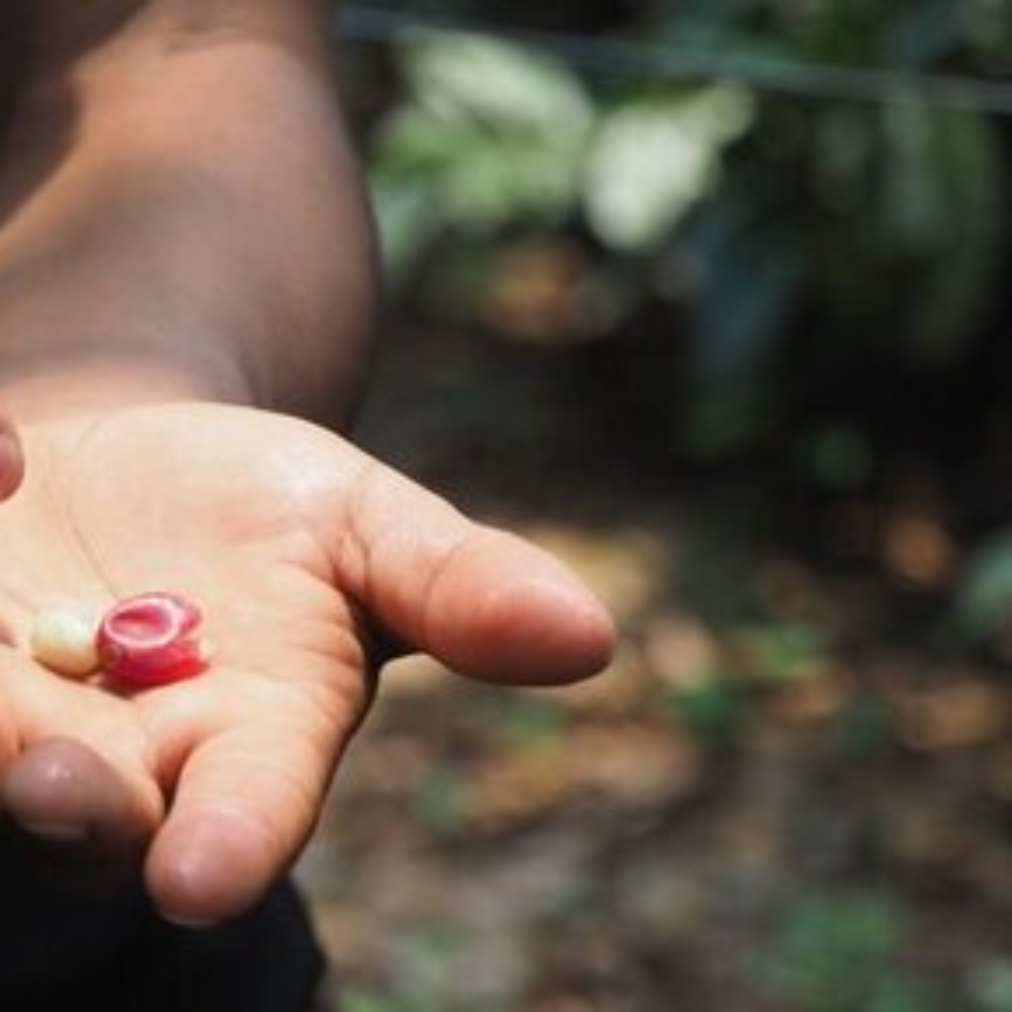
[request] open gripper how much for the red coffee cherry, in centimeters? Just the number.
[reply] 1.3
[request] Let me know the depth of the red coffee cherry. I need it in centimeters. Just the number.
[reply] 59.3
